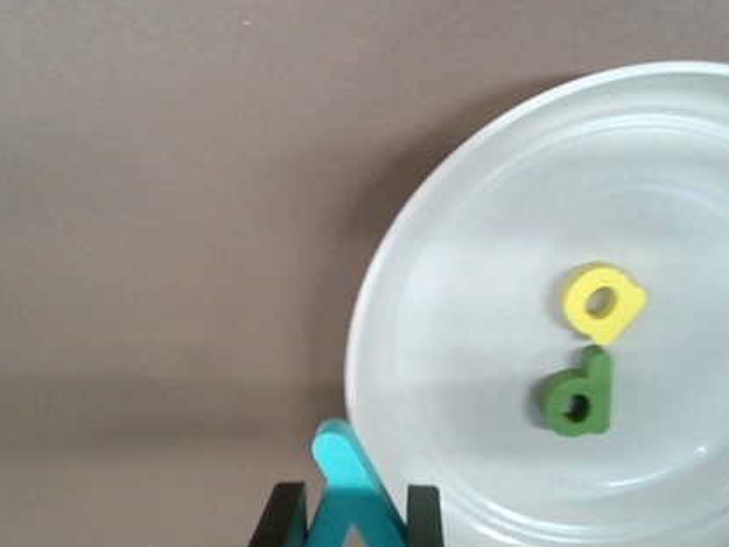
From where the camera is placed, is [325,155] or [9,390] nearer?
[325,155]

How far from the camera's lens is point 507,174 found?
214mm

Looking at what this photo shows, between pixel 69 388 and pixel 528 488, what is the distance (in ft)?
0.563

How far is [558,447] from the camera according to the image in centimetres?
24.9

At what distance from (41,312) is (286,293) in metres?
0.084

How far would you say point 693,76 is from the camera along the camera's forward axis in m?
0.192

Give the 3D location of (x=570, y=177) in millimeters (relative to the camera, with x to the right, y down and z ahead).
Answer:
(67, -31, 217)

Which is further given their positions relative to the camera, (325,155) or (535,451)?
(535,451)

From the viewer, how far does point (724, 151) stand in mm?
213

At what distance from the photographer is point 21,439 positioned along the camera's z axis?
251 millimetres

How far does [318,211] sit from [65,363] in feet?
0.343

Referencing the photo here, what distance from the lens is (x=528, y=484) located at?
252 millimetres

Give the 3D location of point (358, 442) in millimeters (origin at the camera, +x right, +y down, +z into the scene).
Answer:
(-1, 37, 149)

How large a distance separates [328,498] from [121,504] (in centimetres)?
14.4

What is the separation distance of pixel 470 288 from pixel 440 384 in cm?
3.7

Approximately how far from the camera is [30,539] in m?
0.263

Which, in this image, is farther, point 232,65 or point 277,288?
point 277,288

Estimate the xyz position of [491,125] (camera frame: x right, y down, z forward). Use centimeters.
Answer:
(3.7, -4.2, 19.3)

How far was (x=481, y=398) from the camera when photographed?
0.242m

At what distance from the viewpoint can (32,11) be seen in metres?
0.209

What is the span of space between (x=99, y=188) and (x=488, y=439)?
6.29 inches
